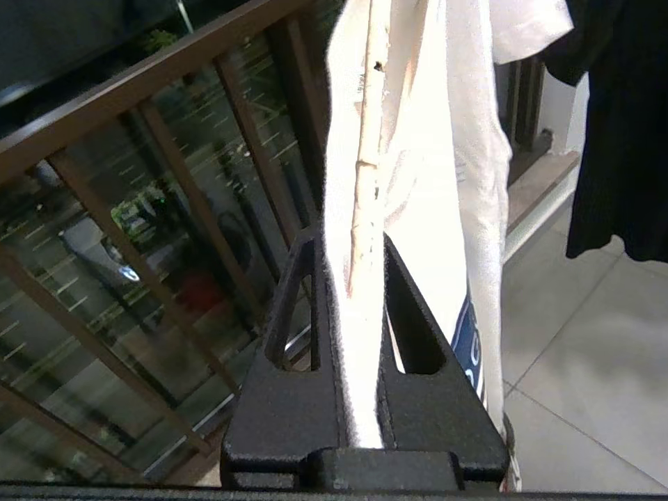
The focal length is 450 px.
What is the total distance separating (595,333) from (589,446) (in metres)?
0.335

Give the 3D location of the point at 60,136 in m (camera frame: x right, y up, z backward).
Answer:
(-0.325, 0.135, -0.514)

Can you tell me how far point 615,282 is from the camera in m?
1.428

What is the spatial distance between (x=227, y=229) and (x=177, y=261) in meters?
0.107

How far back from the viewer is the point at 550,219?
1.505 meters

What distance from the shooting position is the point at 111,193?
61.8cm

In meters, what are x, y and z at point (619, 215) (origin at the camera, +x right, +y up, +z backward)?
(0.518, 0.064, -0.863)

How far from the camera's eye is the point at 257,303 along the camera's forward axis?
0.916 m

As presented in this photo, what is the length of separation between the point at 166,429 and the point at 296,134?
2.061ft

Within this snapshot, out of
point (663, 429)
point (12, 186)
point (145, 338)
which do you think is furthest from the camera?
point (663, 429)

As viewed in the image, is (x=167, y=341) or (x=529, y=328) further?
(x=529, y=328)

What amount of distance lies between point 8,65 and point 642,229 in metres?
1.008

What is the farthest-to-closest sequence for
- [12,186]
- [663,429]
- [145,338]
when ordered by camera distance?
[663,429] → [145,338] → [12,186]

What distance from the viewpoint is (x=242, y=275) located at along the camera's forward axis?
0.847 meters

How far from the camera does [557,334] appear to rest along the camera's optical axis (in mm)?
1340

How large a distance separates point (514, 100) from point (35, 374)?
1268 millimetres

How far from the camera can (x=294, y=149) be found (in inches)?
33.11

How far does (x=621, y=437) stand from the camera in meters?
1.121

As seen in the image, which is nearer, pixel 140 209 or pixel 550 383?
pixel 140 209

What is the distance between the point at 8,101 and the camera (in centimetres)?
50.8

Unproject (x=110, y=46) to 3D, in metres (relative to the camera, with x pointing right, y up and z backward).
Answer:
(-0.287, 0.261, -0.560)

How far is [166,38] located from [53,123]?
0.652ft

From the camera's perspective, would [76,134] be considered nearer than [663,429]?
Yes
